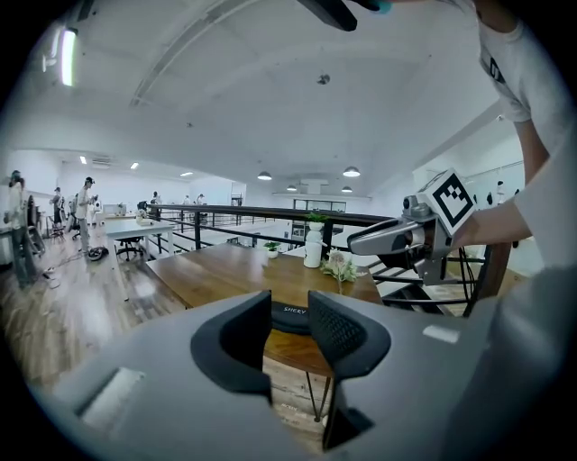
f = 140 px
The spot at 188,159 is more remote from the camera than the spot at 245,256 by 2.44m.
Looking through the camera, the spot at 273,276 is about 0.55m away.
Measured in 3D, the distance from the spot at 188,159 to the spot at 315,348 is 4.80m.
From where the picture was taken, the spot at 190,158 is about 3.24m away.
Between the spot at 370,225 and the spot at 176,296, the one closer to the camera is the spot at 176,296.
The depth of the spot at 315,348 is 0.23m.
